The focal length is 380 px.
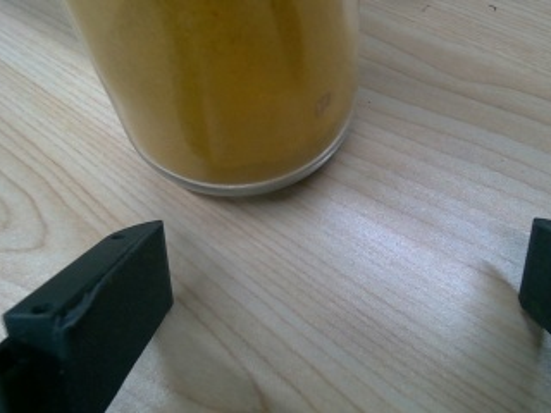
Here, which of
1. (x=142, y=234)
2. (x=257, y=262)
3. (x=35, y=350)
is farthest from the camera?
(x=257, y=262)

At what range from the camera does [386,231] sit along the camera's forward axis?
0.107m

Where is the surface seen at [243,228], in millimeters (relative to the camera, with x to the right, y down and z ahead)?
(-9, 6, 112)

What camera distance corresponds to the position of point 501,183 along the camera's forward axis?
0.361 feet

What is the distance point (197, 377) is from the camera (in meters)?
0.096

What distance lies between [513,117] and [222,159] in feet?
0.323

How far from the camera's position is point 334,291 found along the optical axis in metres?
0.101

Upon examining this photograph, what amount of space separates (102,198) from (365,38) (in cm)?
11.0

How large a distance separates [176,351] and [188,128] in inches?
2.25

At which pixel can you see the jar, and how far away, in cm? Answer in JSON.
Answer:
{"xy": [221, 85], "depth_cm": 7.8}

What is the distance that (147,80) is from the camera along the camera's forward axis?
0.256ft

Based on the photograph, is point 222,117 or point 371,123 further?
point 371,123

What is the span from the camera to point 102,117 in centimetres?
13.5

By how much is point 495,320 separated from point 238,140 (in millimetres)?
81

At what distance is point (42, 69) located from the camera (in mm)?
146

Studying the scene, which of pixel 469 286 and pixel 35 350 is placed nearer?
pixel 35 350

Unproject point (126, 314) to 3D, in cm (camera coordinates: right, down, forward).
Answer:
(-2.7, 1.9, 7.0)

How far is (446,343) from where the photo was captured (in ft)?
0.304
